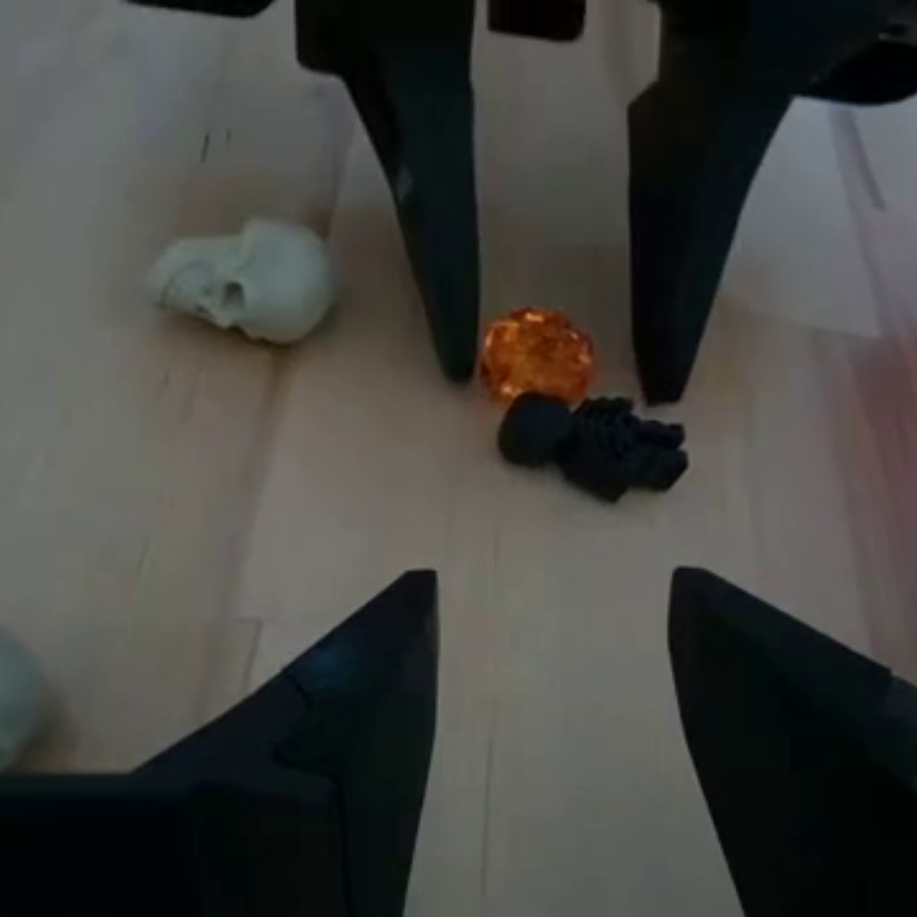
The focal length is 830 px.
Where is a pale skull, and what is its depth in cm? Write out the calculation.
Pixel: (250, 281)
Opposite edges: (168, 247), (333, 300)
Size in pixels = sqrt((333 - 168)^2 + (300 - 247)^2) = 173 px
Physical size ≈ 3.2 cm
Depth = focal length * physical size / size in pixels = 830 * 3.2 / 173 = 15.4 cm
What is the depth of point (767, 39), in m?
0.149
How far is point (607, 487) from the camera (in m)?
0.158
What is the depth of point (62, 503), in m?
0.137
